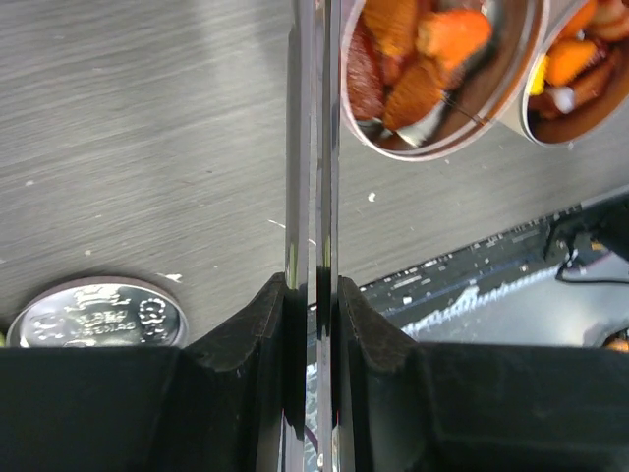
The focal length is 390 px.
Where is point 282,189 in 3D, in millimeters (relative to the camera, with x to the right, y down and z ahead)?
(-28, -40, 318)

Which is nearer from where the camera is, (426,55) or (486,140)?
(426,55)

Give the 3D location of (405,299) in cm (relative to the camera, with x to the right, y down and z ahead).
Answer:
(11.0, 7.6, 47.6)

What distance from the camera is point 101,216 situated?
0.912 feet

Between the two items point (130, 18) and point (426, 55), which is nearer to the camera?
point (130, 18)

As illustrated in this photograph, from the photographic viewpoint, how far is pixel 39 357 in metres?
0.034

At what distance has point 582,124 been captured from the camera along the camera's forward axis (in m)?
0.311

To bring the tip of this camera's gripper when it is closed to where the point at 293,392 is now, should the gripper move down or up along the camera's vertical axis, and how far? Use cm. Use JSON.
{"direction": "down", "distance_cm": 2.8}

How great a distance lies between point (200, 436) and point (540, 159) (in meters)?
0.452

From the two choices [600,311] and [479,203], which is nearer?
[479,203]

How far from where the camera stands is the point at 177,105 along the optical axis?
250mm

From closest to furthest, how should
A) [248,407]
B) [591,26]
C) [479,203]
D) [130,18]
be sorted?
[248,407] < [130,18] < [591,26] < [479,203]

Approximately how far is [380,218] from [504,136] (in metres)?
0.142

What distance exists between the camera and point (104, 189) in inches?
10.49

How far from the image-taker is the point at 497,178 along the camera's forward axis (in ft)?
1.315

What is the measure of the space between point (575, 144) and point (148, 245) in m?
0.437

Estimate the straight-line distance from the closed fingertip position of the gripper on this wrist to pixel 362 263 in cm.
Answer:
26.5

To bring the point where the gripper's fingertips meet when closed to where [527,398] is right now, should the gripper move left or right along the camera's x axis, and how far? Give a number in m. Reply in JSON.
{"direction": "right", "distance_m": 0.020}

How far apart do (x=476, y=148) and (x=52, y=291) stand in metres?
0.383

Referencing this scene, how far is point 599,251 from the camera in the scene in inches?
22.68

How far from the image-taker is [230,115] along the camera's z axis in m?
0.266

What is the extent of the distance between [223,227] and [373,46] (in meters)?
0.178

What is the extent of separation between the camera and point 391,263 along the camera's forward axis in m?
0.426

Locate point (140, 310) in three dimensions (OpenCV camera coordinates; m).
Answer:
(-0.155, 0.064, 0.339)

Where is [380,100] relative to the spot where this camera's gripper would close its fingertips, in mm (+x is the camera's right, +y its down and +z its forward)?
(47, -111, 115)

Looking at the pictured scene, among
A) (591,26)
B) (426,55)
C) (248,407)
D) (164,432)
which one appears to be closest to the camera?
(164,432)

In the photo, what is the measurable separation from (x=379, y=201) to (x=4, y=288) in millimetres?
311
